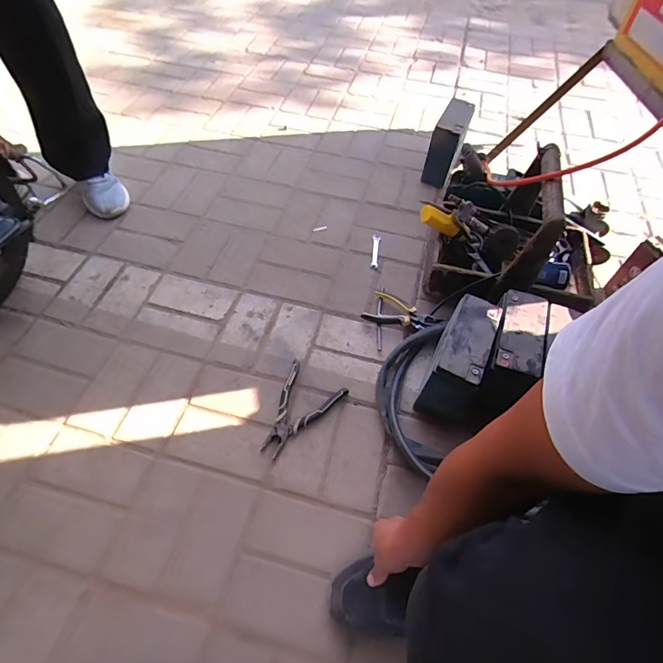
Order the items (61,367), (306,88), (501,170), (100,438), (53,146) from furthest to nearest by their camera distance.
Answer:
(306,88) → (501,170) → (53,146) → (61,367) → (100,438)

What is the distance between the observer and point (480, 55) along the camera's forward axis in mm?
1575

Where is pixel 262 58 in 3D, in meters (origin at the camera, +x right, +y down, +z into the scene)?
(-0.265, -1.055, 1.509)

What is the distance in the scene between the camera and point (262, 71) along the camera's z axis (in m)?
1.450

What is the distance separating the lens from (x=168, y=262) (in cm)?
95.2

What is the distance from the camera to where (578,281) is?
85.7 cm

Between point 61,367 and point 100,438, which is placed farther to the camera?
point 61,367

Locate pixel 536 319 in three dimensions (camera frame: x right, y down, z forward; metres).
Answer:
(0.362, -0.021, 0.688)

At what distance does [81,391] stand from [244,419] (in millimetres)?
334

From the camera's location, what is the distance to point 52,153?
3.069 ft

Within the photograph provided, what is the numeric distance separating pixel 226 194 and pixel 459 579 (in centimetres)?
106.3

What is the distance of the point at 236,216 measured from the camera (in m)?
1.037

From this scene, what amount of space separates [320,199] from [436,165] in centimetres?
35.1

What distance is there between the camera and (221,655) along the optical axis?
55.9 cm

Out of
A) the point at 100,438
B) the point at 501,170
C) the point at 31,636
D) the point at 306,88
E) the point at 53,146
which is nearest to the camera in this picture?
the point at 31,636

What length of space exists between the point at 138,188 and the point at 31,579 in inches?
36.25

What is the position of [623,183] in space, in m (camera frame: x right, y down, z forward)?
(0.866, -0.439, 1.159)

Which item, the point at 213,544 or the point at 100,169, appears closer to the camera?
the point at 213,544

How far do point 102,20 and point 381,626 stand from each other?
2334 mm

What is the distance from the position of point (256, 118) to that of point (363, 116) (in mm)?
360

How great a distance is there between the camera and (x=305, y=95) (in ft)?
4.588

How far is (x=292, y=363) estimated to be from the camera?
80.0cm

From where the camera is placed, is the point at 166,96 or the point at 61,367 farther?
the point at 166,96
